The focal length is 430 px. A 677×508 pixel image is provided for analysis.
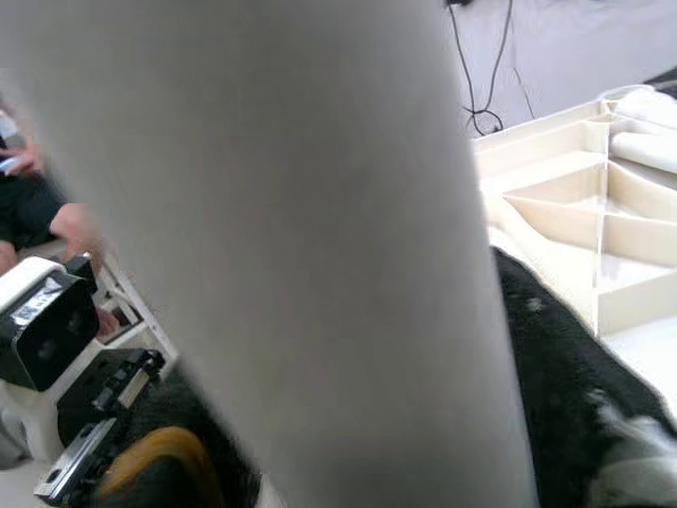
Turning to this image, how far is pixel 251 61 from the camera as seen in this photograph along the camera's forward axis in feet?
0.14

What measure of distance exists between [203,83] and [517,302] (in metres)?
0.05

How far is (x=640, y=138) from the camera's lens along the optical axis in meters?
0.39

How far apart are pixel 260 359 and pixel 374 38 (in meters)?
0.04

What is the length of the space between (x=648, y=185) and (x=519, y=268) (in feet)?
1.11

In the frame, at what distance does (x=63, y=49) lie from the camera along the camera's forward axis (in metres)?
0.04

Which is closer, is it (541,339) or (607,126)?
(541,339)

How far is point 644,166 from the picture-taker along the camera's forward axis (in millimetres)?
370

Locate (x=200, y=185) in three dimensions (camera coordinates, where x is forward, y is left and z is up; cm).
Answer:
(4.6, 1.5, 0.7)

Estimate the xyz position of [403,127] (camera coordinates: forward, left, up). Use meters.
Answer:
(0.047, -0.007, 0.013)

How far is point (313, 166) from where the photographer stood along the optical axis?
46 mm

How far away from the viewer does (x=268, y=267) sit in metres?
0.05

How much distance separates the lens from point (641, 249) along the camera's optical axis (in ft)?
0.95

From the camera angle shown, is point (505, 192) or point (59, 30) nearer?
point (59, 30)

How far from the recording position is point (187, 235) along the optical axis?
4.9 cm

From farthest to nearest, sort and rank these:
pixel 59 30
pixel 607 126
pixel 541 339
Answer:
pixel 607 126 > pixel 541 339 > pixel 59 30

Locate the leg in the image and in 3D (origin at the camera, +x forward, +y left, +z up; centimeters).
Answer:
[295,232], at (4.8, 0.5, 0.2)
